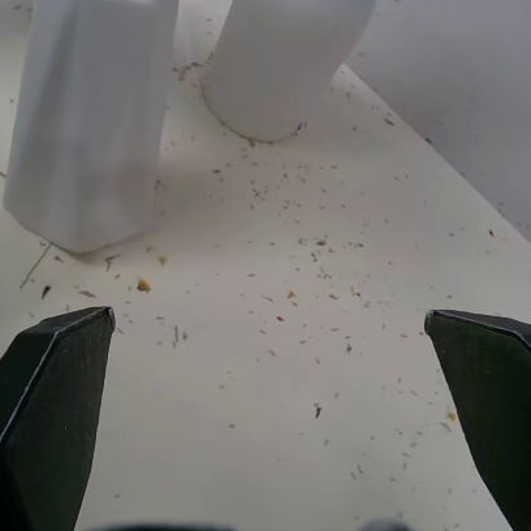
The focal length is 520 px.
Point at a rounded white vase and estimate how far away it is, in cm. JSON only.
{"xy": [284, 39], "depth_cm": 28.6}
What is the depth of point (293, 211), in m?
0.340
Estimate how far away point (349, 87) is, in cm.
42.0
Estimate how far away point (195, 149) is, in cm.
33.3
